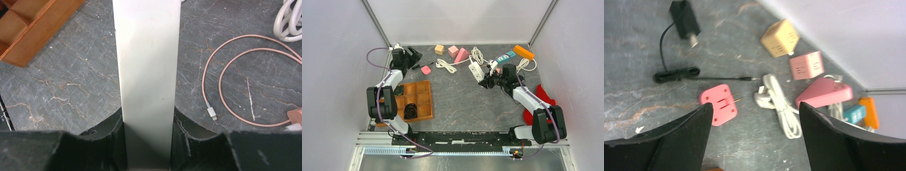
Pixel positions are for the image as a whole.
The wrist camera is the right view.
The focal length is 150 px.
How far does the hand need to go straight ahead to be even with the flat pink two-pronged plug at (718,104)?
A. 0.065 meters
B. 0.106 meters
A.

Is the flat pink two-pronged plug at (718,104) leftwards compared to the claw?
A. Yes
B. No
A.

